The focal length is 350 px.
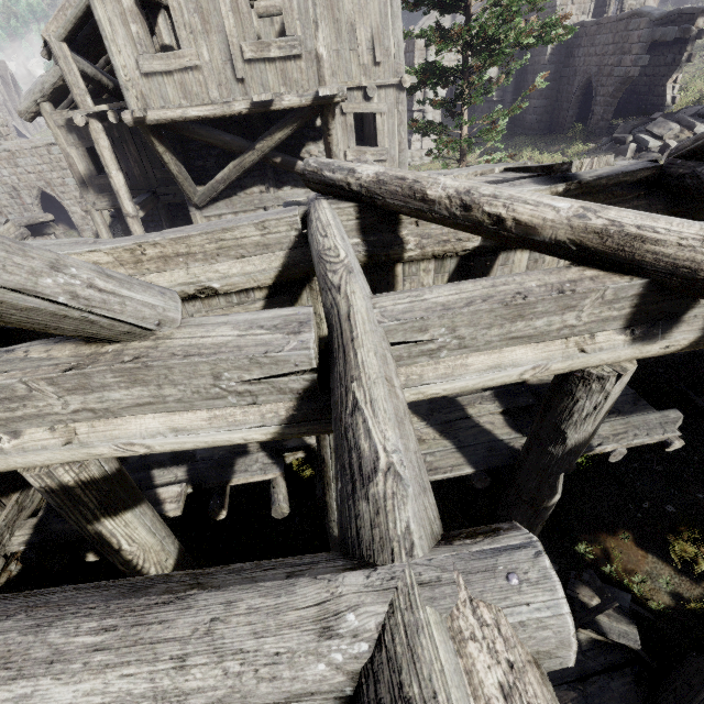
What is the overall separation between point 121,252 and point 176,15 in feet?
22.9

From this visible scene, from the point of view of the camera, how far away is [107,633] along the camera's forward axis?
1.03 m

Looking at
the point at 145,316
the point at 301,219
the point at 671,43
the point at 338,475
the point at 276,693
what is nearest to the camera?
the point at 276,693

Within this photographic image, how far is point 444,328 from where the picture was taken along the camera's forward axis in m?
2.42

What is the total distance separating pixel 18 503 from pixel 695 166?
32.0 feet

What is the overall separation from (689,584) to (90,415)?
7137 mm

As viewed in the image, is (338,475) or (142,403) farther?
(142,403)

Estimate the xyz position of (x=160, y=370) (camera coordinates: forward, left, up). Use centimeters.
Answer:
(216, 118, -11)

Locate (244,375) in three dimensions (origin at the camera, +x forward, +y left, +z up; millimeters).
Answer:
(2240, 683, -151)

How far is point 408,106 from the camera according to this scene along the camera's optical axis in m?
23.8

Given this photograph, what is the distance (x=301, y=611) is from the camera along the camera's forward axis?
105 centimetres

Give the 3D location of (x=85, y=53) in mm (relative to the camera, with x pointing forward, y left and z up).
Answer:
(11117, 8425, 9432)

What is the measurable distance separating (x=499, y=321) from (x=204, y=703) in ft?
7.87

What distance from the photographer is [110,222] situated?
24.7 m

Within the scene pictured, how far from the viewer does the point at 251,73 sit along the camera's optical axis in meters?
8.23

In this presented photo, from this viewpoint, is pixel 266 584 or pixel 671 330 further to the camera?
pixel 671 330

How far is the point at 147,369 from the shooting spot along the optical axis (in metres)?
2.15

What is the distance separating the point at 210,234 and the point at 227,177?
7741mm

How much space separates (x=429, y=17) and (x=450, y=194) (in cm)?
4875

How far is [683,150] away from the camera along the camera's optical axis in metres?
4.43

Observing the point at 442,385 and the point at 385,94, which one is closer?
the point at 442,385

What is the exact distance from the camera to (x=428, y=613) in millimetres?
1023

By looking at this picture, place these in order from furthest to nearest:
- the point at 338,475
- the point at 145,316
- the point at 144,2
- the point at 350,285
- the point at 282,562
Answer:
1. the point at 144,2
2. the point at 350,285
3. the point at 145,316
4. the point at 338,475
5. the point at 282,562
